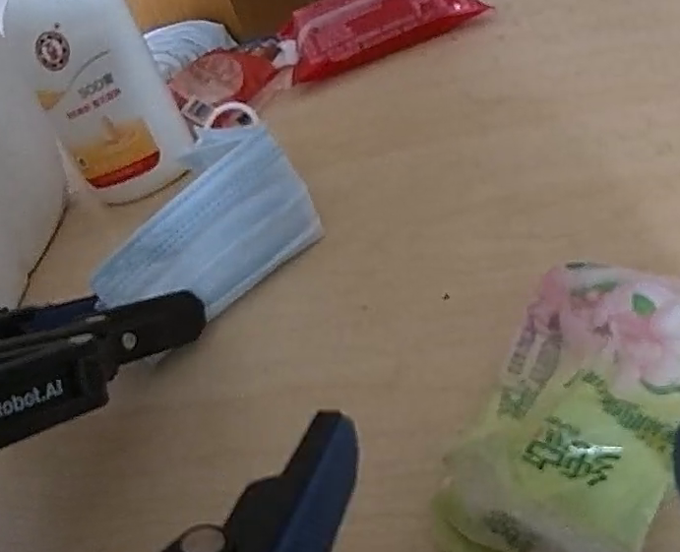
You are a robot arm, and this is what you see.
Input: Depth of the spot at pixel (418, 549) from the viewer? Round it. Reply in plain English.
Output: Looks like 14cm.
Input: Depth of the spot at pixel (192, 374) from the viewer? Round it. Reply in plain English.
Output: Looks like 22cm.
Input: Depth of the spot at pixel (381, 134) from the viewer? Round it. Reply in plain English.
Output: Looks like 29cm.
